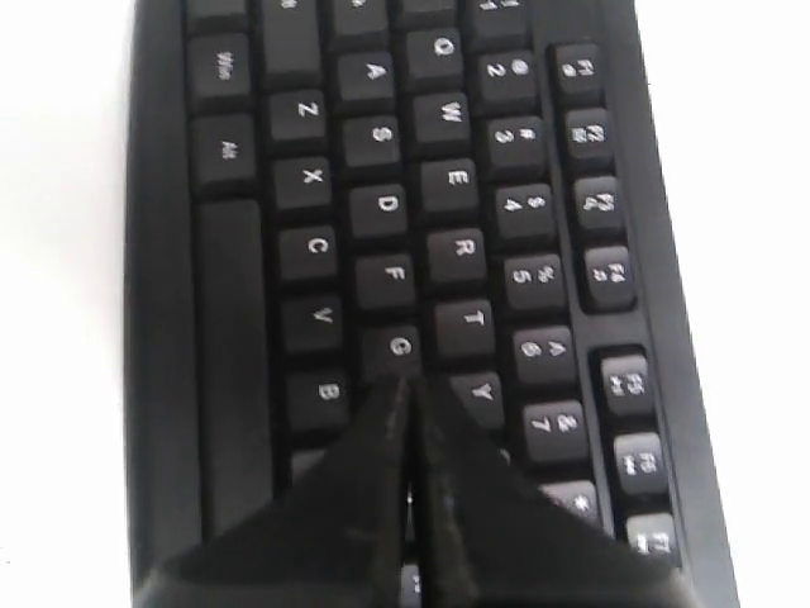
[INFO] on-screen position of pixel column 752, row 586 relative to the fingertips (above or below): below
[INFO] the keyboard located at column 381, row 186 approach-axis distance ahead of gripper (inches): 2.5
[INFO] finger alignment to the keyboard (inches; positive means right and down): (-0.3, -1.5)
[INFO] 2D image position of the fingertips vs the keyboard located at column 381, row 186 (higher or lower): lower
